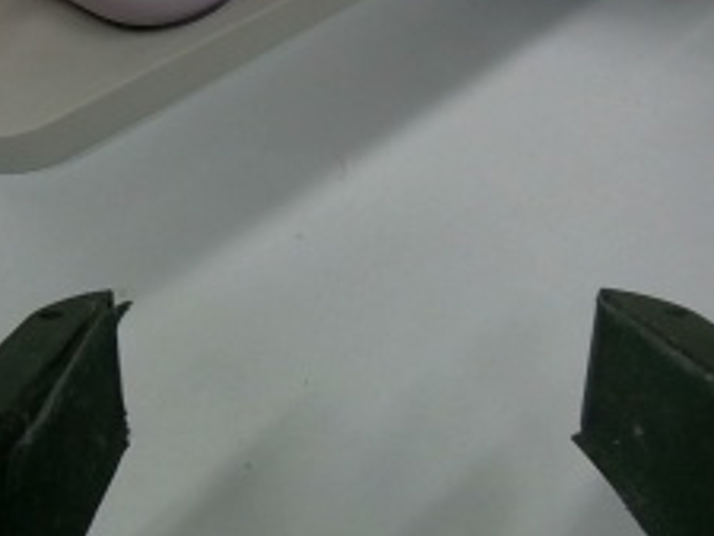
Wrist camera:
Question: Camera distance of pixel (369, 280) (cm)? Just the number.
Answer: 15.1

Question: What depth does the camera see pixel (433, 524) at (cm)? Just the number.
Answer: 11.9

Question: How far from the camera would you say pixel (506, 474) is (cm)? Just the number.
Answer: 12.5

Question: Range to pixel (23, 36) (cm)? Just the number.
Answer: 19.3

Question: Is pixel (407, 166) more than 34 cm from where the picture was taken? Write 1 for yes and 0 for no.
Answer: 0

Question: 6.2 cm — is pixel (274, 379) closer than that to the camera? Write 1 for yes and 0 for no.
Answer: 0

